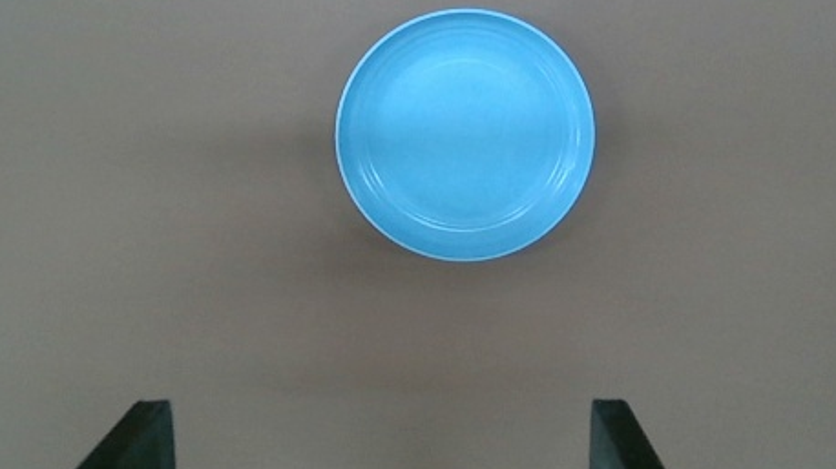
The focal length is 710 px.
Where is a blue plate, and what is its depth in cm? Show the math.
Position in the image: (466, 114)
Opposite edges: (336, 135), (594, 135)
Apparent size = 594 − 336 = 258 px
Physical size ≈ 19.6 cm
Depth = focal length × physical size / apparent size = 710 × 19.6 / 258 = 53.9 cm
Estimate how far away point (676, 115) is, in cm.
55.9
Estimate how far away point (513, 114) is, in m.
0.555
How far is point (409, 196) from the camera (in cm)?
56.8
